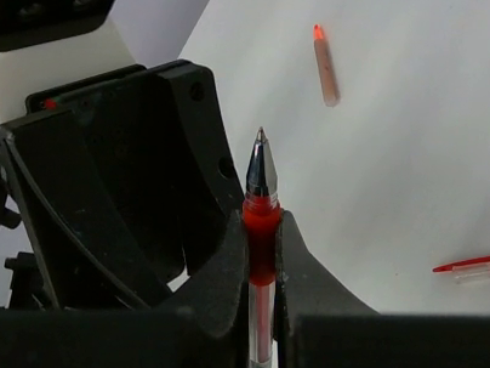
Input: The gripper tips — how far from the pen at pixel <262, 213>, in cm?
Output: It measures 1.9 cm.
